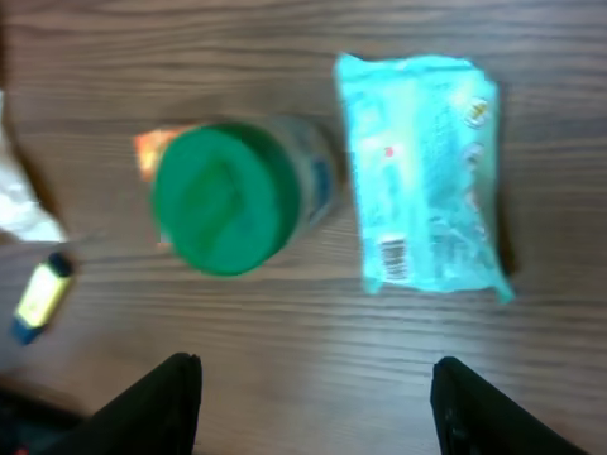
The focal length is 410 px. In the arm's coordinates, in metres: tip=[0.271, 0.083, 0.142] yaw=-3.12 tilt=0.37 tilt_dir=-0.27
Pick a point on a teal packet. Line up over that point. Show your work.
Teal packet: pixel (425, 177)
Going straight down, the gripper lands at: (406, 224)
Error right in the picture ≈ 0.008 m
Error up in the picture ≈ 0.024 m
Picture right, in the arm's axes = (cos(yaw), sin(yaw)) = (cos(-3.12), sin(-3.12)) = (-1.000, -0.022)
Picture up, in the arm's axes = (-sin(yaw), cos(yaw)) = (0.022, -1.000)
Move = error right × picture right + error up × picture up = 0.008 × (-1.000, -0.022) + 0.024 × (0.022, -1.000) = (-0.007, -0.024) m
New position = tip + move = (0.271, 0.083) + (-0.007, -0.024) = (0.264, 0.059) m
Length of the move = √((-0.007)² + (-0.024)²) = 0.025 m
Lined up already (within 0.02 m)? 0.025 ≥ 0.02, so no
